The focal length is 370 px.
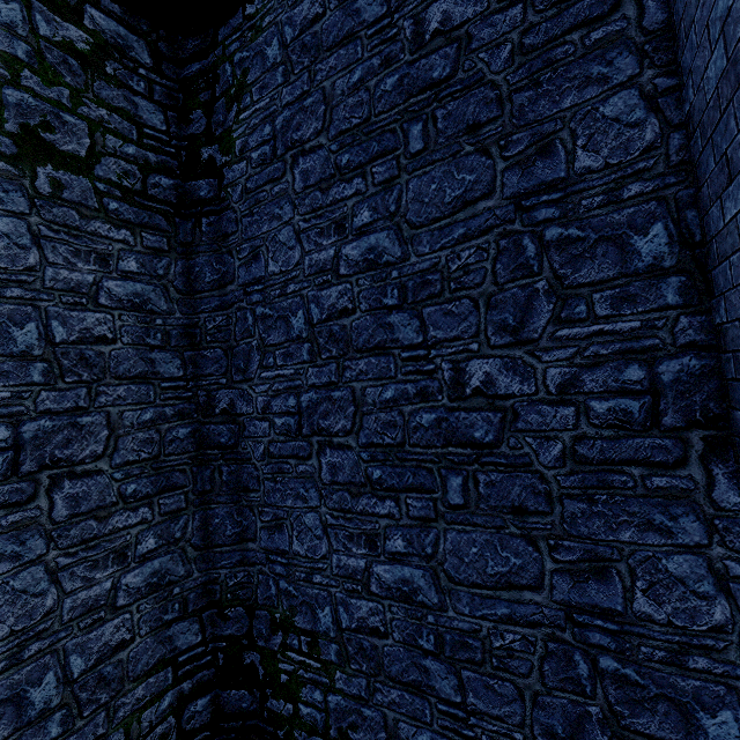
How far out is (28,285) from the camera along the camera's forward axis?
3.84 m

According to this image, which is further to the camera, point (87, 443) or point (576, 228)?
point (87, 443)

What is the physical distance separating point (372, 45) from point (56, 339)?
4.66 meters

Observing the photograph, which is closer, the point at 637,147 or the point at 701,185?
the point at 701,185

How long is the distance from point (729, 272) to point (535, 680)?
3492 millimetres

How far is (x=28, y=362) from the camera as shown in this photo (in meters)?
3.77

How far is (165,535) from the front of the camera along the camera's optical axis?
15.6 feet

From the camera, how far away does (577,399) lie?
9.93ft

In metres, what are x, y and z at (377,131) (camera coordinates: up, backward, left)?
(2.56, -3.96, -0.08)

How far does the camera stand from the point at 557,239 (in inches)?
122

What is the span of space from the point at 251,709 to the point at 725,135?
7.41 metres

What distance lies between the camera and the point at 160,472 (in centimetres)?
479

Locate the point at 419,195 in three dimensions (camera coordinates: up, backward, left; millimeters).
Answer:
(1753, -3727, -495)

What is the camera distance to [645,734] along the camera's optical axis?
2811 millimetres

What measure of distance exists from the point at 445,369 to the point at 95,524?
4193mm

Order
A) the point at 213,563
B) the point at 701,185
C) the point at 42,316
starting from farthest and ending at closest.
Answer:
the point at 213,563
the point at 42,316
the point at 701,185

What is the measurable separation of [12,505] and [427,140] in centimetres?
537

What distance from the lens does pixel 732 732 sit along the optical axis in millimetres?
2564

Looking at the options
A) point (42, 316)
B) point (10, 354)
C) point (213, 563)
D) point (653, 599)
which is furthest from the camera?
point (213, 563)

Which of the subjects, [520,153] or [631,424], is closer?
[631,424]

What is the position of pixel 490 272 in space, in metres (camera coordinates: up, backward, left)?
(0.89, -3.37, -1.10)

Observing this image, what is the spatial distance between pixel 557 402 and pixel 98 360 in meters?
4.91

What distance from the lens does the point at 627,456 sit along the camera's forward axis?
9.39 ft
